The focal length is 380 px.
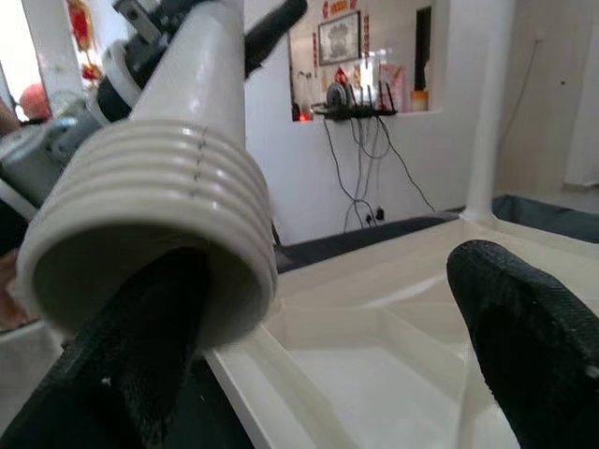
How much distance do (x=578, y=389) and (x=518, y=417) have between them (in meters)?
0.02

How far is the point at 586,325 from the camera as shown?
2.42 inches

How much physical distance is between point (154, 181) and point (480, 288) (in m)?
0.07

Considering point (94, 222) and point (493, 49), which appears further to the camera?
point (493, 49)

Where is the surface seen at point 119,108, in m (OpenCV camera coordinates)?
(-0.111, -0.068, 0.232)

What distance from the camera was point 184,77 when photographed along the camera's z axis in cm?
12.5

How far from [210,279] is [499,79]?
539 mm

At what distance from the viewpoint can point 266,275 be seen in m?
0.08

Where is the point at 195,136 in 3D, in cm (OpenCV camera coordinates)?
(-2.3, -1.8, 8.2)

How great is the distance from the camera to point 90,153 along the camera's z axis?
3.26 inches

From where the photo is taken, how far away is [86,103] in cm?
24.0

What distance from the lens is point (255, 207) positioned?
86mm

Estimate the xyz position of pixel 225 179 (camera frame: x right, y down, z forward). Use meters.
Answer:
(-0.016, -0.009, 0.081)

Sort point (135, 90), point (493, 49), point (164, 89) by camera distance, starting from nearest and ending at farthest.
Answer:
1. point (164, 89)
2. point (135, 90)
3. point (493, 49)

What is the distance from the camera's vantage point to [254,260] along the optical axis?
0.08m

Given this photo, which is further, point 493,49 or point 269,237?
point 493,49

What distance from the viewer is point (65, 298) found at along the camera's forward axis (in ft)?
0.27

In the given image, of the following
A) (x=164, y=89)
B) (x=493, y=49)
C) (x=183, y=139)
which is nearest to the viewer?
(x=183, y=139)

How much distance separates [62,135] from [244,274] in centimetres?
21.3

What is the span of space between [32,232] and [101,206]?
0.02m

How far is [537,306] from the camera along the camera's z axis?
0.07m

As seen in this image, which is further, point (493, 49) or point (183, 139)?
point (493, 49)
